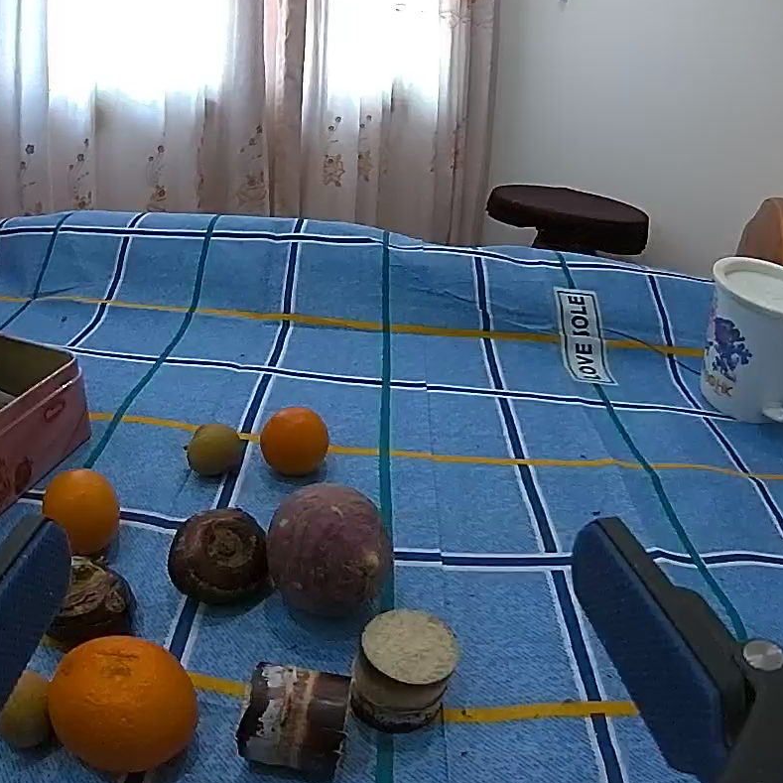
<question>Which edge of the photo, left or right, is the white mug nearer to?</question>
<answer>Right</answer>
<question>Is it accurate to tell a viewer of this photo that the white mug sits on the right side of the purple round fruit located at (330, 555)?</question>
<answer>Yes</answer>
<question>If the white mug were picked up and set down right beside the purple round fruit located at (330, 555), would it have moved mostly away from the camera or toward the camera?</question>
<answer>Toward the camera</answer>
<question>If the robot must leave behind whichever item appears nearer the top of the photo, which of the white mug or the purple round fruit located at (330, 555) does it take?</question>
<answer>The purple round fruit</answer>
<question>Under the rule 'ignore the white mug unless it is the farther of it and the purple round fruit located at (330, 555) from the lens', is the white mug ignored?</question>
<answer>No</answer>
